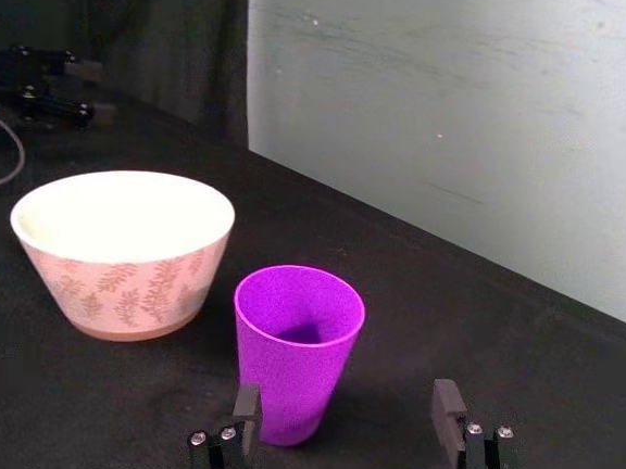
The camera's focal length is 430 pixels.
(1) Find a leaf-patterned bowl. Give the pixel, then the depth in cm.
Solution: x=124, y=250, 34cm
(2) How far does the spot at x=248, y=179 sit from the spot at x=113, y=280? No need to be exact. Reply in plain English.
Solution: The Euclidean distance from the spot at x=113, y=280 to the spot at x=248, y=179 measures 34cm.
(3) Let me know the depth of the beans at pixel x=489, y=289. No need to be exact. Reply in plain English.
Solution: This photo doesn't show any beans.
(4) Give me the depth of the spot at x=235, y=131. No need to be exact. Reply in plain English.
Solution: Measured from the camera, the spot at x=235, y=131 is 94cm away.
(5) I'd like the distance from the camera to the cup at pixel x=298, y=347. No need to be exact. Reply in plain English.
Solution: The cup at pixel x=298, y=347 has a depth from the camera of 19cm.
